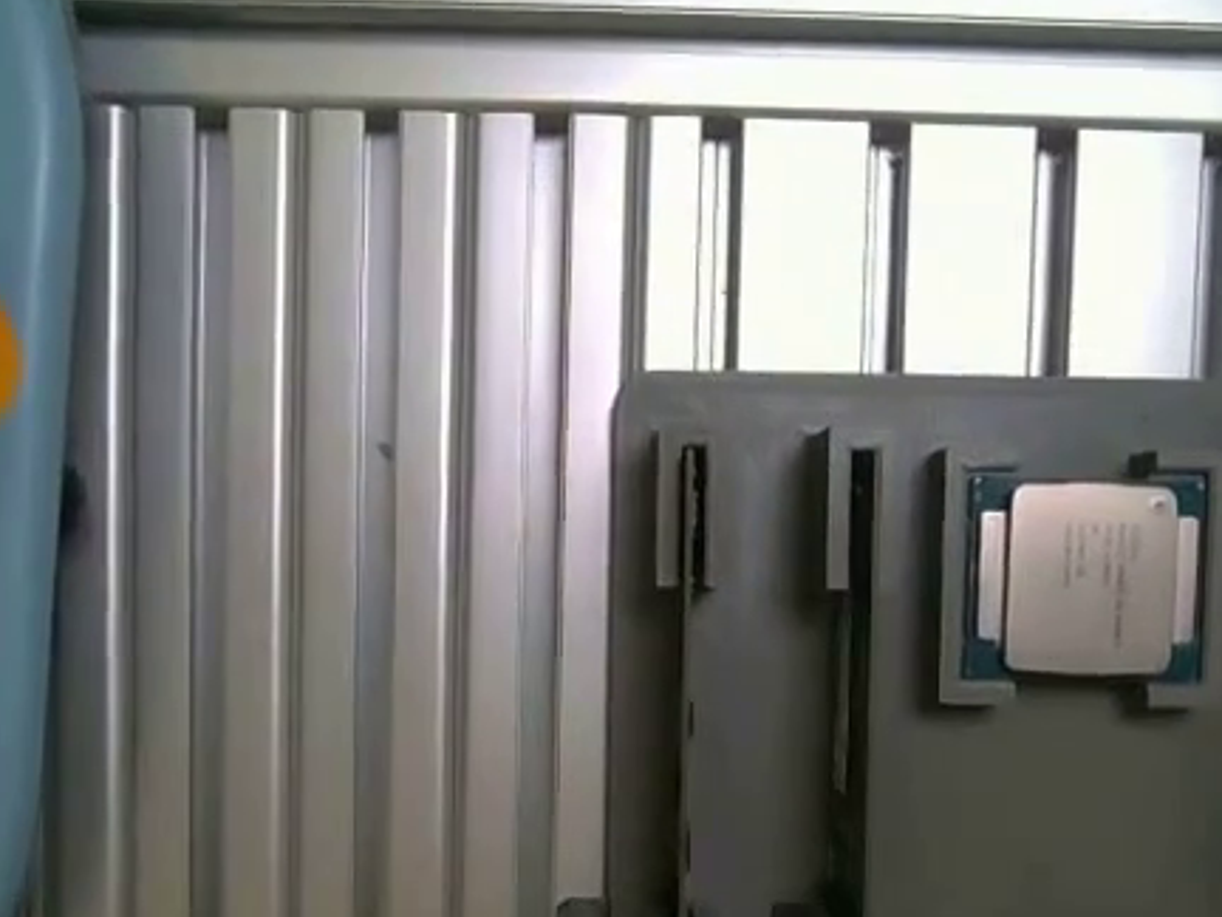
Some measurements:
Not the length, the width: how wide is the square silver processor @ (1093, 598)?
3.9 centimetres

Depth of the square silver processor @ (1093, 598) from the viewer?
24.5 centimetres

